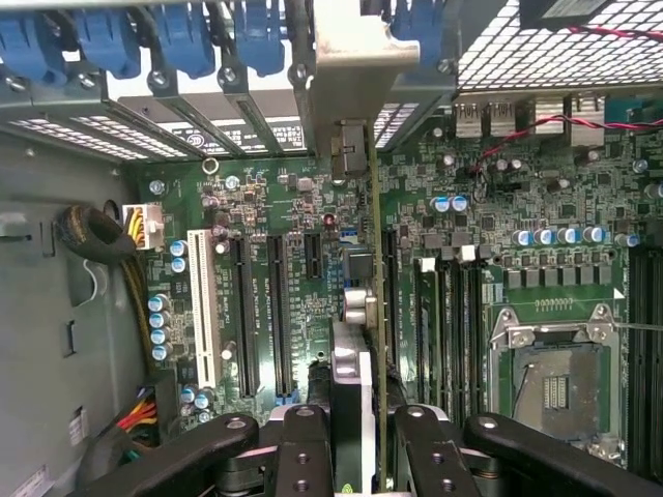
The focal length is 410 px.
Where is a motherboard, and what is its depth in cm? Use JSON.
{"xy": [508, 247], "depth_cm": 23.0}
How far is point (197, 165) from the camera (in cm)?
22.5
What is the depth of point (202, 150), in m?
0.204
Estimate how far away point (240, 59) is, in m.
0.108
